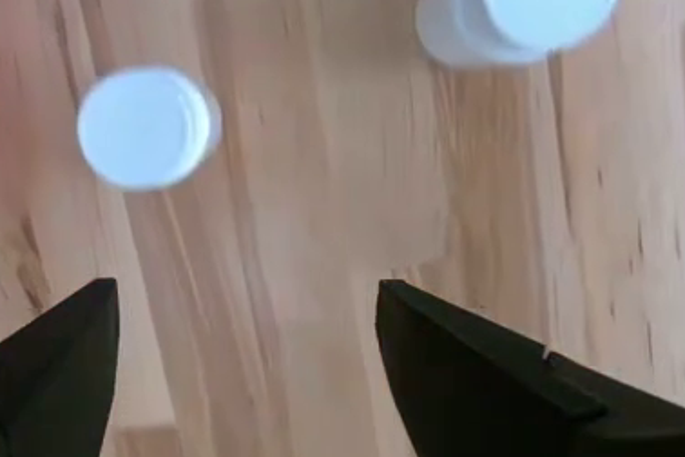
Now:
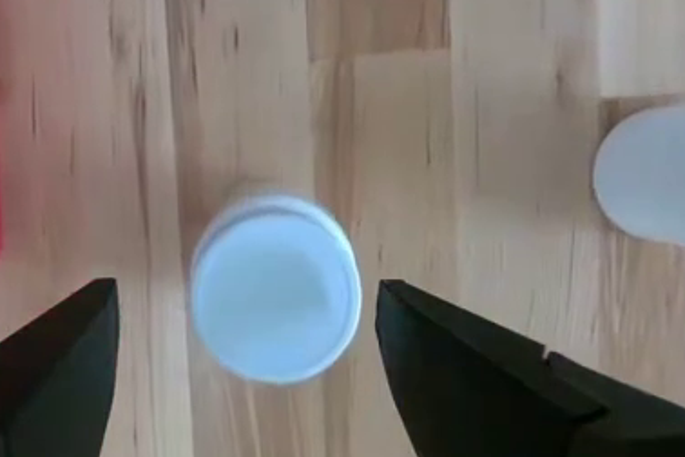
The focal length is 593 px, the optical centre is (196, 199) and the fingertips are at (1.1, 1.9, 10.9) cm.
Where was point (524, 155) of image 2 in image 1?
[360, 17]
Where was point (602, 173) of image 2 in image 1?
[421, 22]
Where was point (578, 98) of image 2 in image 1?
out of view
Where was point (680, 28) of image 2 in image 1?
out of view
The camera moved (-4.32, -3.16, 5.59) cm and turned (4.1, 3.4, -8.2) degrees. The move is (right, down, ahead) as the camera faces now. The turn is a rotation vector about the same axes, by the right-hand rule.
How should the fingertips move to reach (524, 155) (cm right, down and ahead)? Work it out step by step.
Match in image 1: (360, 17)
Lens distortion: small
Corrected for the turn = (360, 17) rotated by (-4.1, -3.4, 8.2) degrees = (341, 87)
Shift in x = 341 − 524 = -183 px
Pixels from centre = 341 − 196 = 145 px
Depth = (focal length × move right − pixels from centre × move ahead) ÷ shift = (593 × (-4.32) − 145 × 5.59) ÷ (-183) = (-2561.76 − 810.55) ÷ (-183) = -3372.31 ÷ (-183) = 18.4 cm
Right of the camera = (x − centre x) × depth ÷ focal length = (524 − 196) × 18.4 ÷ 593 = 10.2 cm
Down from the camera = (y − centre y) × depth ÷ focal length = (155 − 199) × 18.4 ÷ 593 = -1.4 cm
From the fingertips = (right, down, depth) − fingertips = (10.2, -1.4, 18.4) − (1.1, 1.9, 10.9) = (9.1, -3.3, 7.5) cm
Between the fingers? no
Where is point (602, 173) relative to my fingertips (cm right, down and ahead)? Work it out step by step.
Match in image 1: (421, 22)
Lens distortion: small
Corrected for the turn = (421, 22) rotated by (-4.1, -3.4, 8.2) degrees = (397, 100)
Shift in x = 397 − 602 = -205 px
Pixels from centre = 397 − 196 = 201 px
Depth = (focal length × move right − pixels from centre × move ahead) ÷ shift = (593 × (-4.32) − 201 × 5.59) ÷ (-205) = (-2561.76 − 1123.59) ÷ (-205) = -3685.35 ÷ (-205) = 18.0 cm
Right of the camera ≈ 12.5 cm
Down from the camera ≈ -0.8 cm
From the fingertips = (right, down, depth) − fingertips = (12.5, -0.8, 18.0) − (1.1, 1.9, 10.9) = (11.4, -2.7, 7.1) cm
Between the fingers? no
